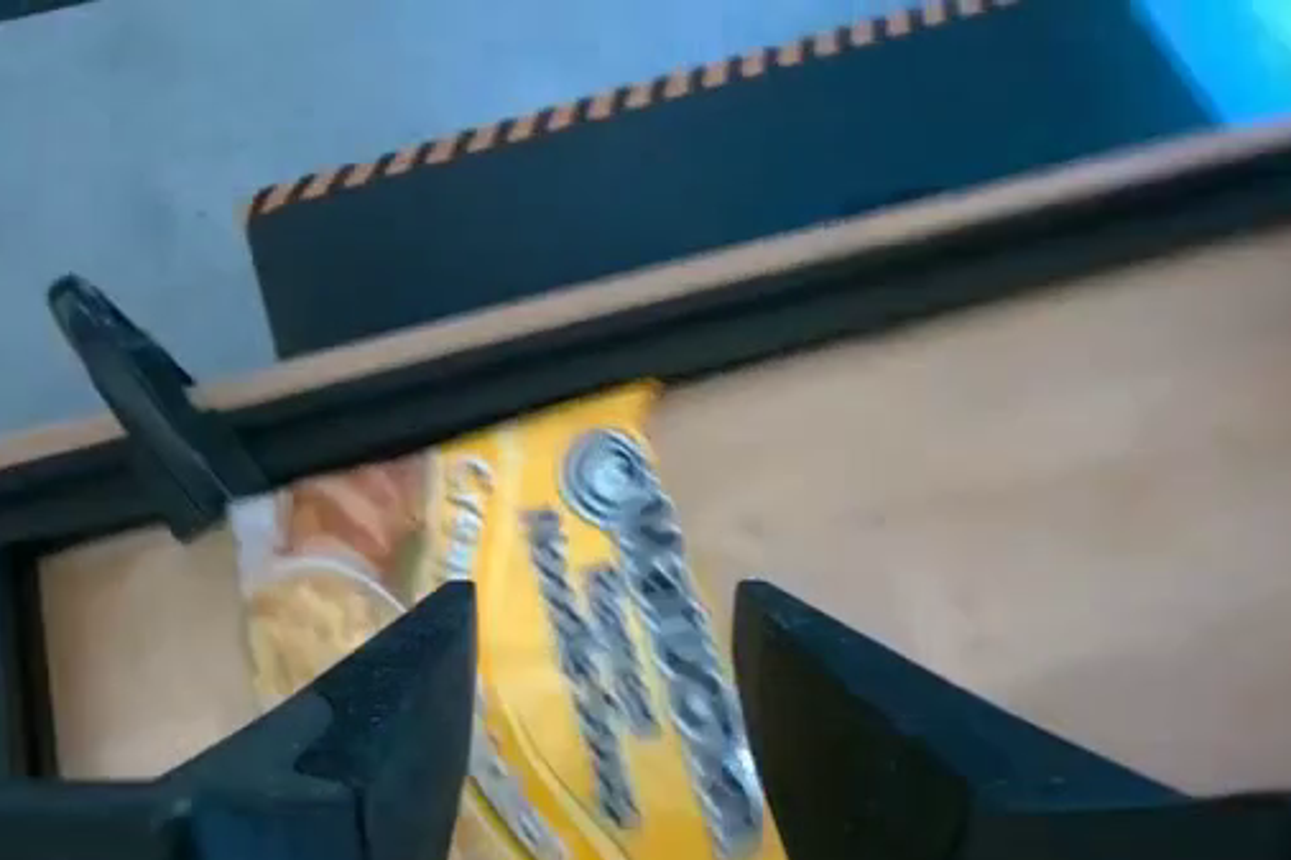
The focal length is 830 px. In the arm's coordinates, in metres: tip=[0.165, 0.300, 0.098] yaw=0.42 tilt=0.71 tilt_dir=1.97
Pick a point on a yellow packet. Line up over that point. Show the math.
Yellow packet: pixel (595, 600)
Going straight down, the gripper lands at: (567, 677)
Error right in the picture ≈ 0.006 m
Error up in the picture ≈ 0.017 m
Picture right, in the arm's axes = (cos(yaw), sin(yaw)) = (cos(0.42), sin(0.42)) = (0.913, 0.408)
Picture up, in the arm's axes = (-sin(yaw), cos(yaw)) = (-0.408, 0.913)
Move = error right × picture right + error up × picture up = 0.006 × (0.913, 0.408) + 0.017 × (-0.408, 0.913) = (-0.001, 0.018) m
New position = tip + move = (0.165, 0.300) + (-0.001, 0.018) = (0.164, 0.318) m
Length of the move = √((-0.001)² + 0.018²) = 0.018 m
Lined up already (within 0.02 m)? 0.018 < 0.02, so yes
